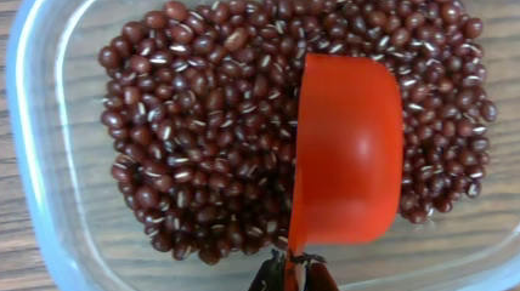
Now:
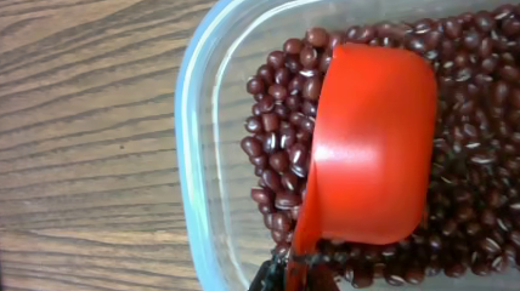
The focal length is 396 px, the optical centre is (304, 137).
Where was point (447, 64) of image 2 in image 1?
[300, 41]
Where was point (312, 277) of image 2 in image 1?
on the gripper
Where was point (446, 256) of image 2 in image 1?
hidden
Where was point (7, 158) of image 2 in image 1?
out of view
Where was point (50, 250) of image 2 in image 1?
out of view
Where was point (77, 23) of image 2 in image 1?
out of view
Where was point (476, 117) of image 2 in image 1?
hidden
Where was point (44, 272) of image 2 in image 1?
out of view
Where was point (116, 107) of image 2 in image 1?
out of view
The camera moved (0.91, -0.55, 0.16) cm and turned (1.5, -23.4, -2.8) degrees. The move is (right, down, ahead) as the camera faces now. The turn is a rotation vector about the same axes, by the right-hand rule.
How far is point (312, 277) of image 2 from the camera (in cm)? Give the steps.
In image 1: it moves with the camera, so can't triangulate
Depth by eye ≈ 8.2 cm
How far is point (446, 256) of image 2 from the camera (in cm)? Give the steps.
In image 1: hidden, so can't triangulate
Depth by eye ≈ 14.3 cm
